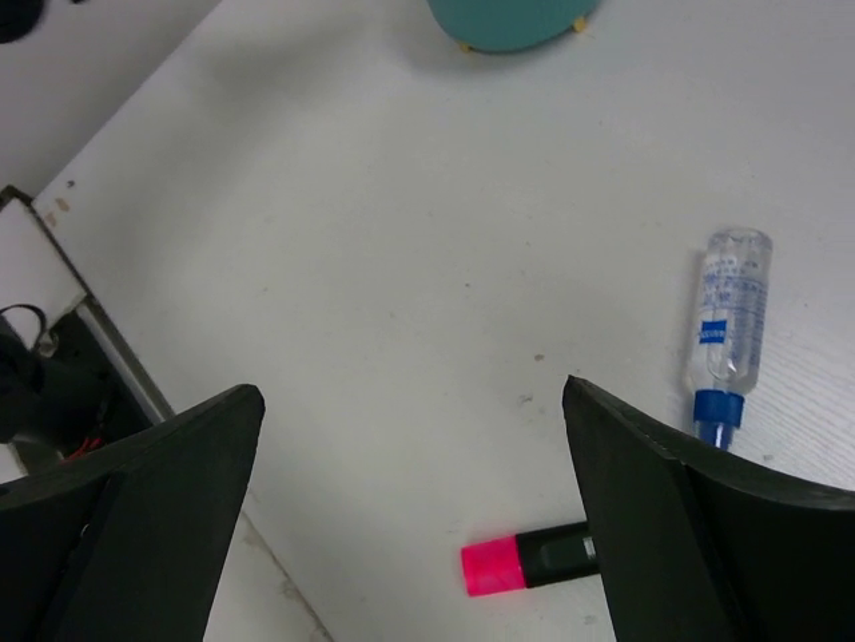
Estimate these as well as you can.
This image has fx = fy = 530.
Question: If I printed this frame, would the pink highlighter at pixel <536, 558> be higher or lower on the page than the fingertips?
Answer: lower

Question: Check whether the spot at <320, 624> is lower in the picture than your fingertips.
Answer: yes

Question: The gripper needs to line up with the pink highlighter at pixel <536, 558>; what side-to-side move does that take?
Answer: right 2.4 in

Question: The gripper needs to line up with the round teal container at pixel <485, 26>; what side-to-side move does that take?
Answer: right 1.8 in

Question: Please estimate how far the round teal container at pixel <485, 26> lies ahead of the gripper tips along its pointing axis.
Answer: 12.8 in

